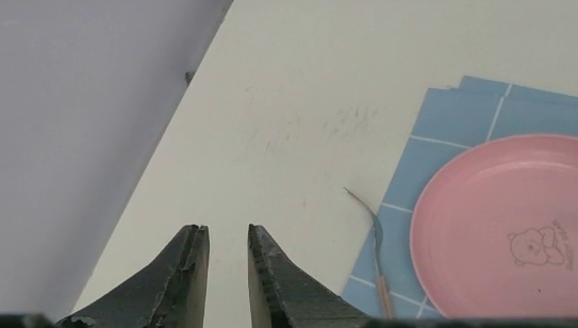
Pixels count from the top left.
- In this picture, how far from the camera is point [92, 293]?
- 57 centimetres
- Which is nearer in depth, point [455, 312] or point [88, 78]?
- point [455, 312]
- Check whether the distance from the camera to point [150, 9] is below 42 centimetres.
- no
